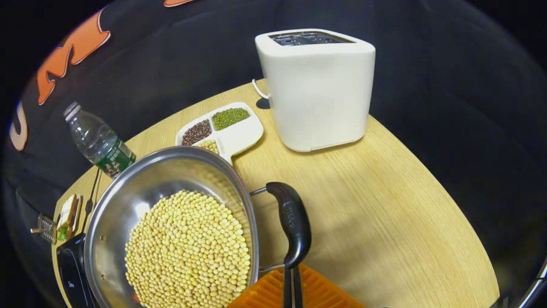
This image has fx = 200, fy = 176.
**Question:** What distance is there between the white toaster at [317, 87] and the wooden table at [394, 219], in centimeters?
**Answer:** 17.5 centimeters

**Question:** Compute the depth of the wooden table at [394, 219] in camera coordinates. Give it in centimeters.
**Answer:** 16.4 centimeters

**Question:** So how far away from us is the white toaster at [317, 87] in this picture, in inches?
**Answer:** 7.1 inches

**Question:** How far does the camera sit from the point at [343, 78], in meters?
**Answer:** 0.172 meters

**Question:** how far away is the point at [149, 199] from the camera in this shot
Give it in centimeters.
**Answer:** 24.4 centimeters

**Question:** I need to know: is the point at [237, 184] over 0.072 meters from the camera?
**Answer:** yes

